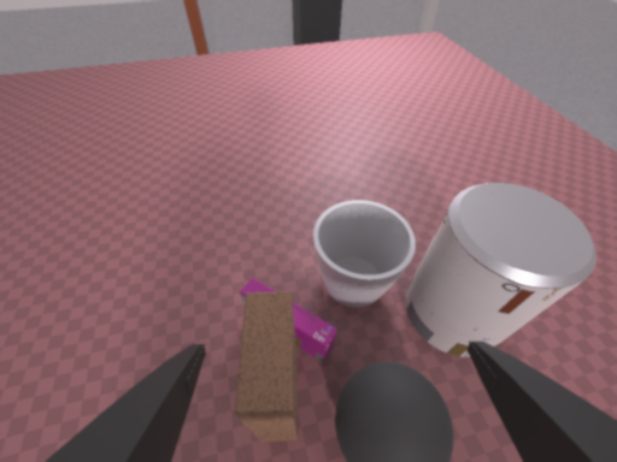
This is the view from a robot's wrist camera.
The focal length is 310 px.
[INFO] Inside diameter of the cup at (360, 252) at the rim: 6.6 centimetres
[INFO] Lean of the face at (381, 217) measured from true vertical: 6 degrees
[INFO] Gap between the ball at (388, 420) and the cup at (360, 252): 4.6 centimetres
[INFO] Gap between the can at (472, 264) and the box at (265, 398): 9.2 centimetres
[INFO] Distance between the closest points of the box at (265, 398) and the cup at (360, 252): 4.3 centimetres
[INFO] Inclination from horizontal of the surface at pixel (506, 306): 90 degrees
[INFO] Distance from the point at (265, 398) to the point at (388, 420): 6.6 centimetres
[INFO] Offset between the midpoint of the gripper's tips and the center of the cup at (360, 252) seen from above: 10.1 centimetres
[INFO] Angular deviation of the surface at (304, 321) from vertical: 89 degrees
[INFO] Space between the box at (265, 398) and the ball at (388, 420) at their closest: 2.2 centimetres
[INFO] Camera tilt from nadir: 40 degrees
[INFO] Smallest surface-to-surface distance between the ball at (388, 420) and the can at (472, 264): 3.8 centimetres
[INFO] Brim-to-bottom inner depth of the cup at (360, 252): 5.9 centimetres
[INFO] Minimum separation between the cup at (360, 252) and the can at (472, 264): 0.8 centimetres
